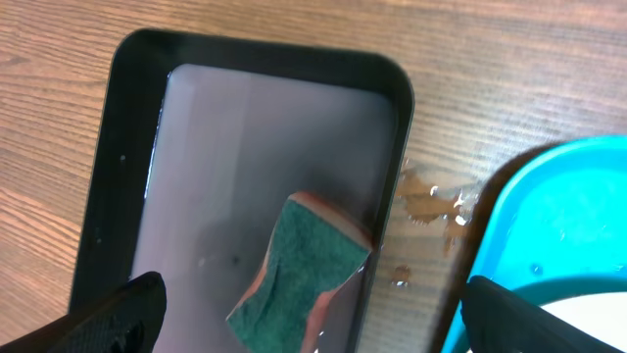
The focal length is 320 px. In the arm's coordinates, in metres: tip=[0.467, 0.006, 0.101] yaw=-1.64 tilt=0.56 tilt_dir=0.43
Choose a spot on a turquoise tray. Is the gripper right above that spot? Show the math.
Turquoise tray: at (552, 254)
Spot straight below the gripper: (353, 247)
Gap right in the picture ≈ 0.099 m
Gap up in the picture ≈ -0.003 m
Picture right, in the arm's axes = (cos(yaw), sin(yaw)) = (cos(-1.64), sin(-1.64)) = (-0.069, -0.998)
Picture up, in the arm's axes = (-sin(yaw), cos(yaw)) = (0.998, -0.069)
Move = gap right × picture right + gap up × picture up = 0.099 × (-0.069, -0.998) + (-0.003) × (0.998, -0.069) = (-0.010, -0.099) m
New position = tip + move = (0.467, 0.006) + (-0.010, -0.099) = (0.457, -0.093) m
Distance to move = √((-0.010)² + (-0.099)²) = 0.100 m
Lined up (within 0.02 m)? 0.100 ≥ 0.02, so no
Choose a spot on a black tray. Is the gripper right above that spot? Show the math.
Black tray: at (299, 127)
Spot straight below the gripper: (353, 247)
Gap right in the picture ≈ -0.040 m
Gap up in the picture ≈ 0.069 m
Picture right, in the arm's axes = (cos(yaw), sin(yaw)) = (cos(-1.64), sin(-1.64)) = (-0.069, -0.998)
Picture up, in the arm's axes = (-sin(yaw), cos(yaw)) = (0.998, -0.069)
Move = gap right × picture right + gap up × picture up = -0.040 × (-0.069, -0.998) + 0.069 × (0.998, -0.069) = (0.072, 0.035) m
New position = tip + move = (0.467, 0.006) + (0.072, 0.035) = (0.539, 0.041) m
Distance to move = √(0.072² + 0.035²) = 0.080 m
Lined up (within 0.02 m)? 0.080 ≥ 0.02, so no
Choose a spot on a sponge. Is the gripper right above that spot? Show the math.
Sponge: at (318, 248)
Spot straight below the gripper: (353, 247)
Gap right in the picture ≈ -0.018 m
Gap up in the picture ≈ -0.001 m
Picture right, in the arm's axes = (cos(yaw), sin(yaw)) = (cos(-1.64), sin(-1.64)) = (-0.069, -0.998)
Picture up, in the arm's axes = (-sin(yaw), cos(yaw)) = (0.998, -0.069)
Move = gap right × picture right + gap up × picture up = -0.018 × (-0.069, -0.998) + (-0.001) × (0.998, -0.069) = (0.000, 0.018) m
New position = tip + move = (0.467, 0.006) + (0.000, 0.018) = (0.467, 0.024) m
Distance to move = √(0.000² + 0.018²) = 0.018 m
Lined up (within 0.02 m)? 0.018 < 0.02, so yes
